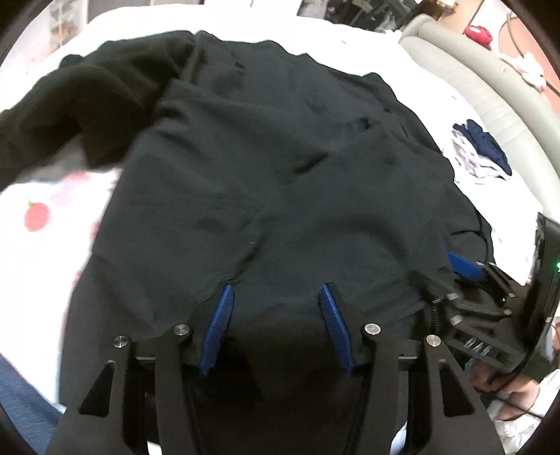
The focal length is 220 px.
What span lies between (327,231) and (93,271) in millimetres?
170

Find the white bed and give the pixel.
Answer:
[378,52]

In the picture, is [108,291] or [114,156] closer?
[108,291]

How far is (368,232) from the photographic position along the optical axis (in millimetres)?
158

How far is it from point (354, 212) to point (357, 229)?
0.01m

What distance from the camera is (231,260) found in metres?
0.14

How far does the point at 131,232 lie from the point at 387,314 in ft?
0.64

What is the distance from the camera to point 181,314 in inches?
4.70

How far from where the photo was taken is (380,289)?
14.8 centimetres

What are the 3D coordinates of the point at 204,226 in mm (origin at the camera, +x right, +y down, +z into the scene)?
(-50, -6, 143)

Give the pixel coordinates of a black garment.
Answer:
(266, 182)

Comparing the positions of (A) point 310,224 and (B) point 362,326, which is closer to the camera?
(B) point 362,326

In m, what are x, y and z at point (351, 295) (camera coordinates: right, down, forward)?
(0.052, 0.043, 0.141)

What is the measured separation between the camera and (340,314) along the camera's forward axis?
8.6 cm

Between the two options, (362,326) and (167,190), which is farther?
(167,190)

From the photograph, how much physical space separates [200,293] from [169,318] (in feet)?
0.09

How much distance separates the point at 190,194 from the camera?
144 mm

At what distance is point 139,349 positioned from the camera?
6.3 cm

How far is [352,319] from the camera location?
81 mm
